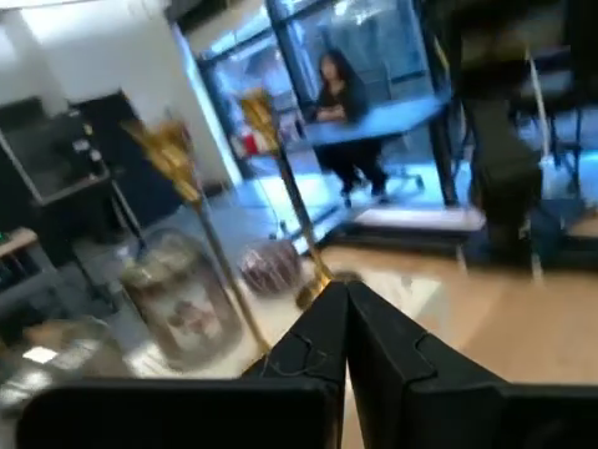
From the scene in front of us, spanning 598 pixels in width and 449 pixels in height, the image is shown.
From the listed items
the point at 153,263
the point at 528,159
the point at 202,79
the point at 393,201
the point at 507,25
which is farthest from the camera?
the point at 202,79

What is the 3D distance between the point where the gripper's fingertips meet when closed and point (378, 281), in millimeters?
268

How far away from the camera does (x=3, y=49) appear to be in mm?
4127

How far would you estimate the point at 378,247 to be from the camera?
30.71 inches

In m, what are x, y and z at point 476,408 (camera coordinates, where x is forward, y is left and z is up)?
(0.039, -0.017, -0.018)

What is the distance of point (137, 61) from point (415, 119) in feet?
13.51

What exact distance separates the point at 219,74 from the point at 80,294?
307.6 centimetres

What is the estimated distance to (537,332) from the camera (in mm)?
453

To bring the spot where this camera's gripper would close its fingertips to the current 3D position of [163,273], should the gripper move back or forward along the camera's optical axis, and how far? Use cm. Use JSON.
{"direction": "forward", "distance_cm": 21.5}

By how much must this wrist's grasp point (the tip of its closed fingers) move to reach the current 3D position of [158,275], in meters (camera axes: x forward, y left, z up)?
(0.215, 0.124, -0.020)

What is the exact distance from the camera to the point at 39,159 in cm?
298.2

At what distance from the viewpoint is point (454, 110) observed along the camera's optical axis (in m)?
2.23

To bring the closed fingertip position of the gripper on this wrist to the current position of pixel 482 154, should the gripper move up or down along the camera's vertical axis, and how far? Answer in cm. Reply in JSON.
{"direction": "up", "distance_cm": 11.4}

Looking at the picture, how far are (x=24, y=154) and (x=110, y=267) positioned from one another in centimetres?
117.2

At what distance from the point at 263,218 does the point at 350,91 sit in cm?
147.2

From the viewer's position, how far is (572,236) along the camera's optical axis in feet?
1.85

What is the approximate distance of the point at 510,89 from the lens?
9.27 inches

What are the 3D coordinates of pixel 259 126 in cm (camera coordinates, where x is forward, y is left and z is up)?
(32.5, 3.1, 7.8)

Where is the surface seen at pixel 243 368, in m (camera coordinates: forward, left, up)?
(0.322, 0.044, -0.115)

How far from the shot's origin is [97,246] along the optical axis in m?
3.72

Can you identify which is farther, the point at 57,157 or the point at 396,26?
the point at 396,26

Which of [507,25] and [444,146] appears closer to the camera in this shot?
[507,25]

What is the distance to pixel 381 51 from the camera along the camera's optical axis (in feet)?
11.73

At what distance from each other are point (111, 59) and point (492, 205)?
17.478ft

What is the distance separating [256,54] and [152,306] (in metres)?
4.63

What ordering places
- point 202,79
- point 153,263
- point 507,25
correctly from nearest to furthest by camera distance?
point 507,25, point 153,263, point 202,79

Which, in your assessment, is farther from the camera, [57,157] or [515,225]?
[57,157]
